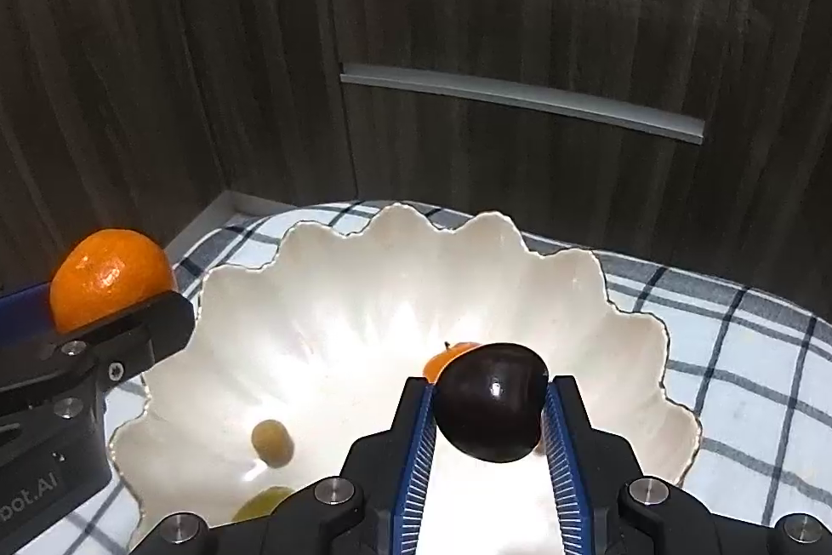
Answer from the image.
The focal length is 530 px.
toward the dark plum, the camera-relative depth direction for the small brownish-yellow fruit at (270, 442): closer
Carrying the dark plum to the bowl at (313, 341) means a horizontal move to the left in the frame.
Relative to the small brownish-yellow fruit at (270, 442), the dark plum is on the right in the image.
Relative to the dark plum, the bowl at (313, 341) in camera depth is farther.
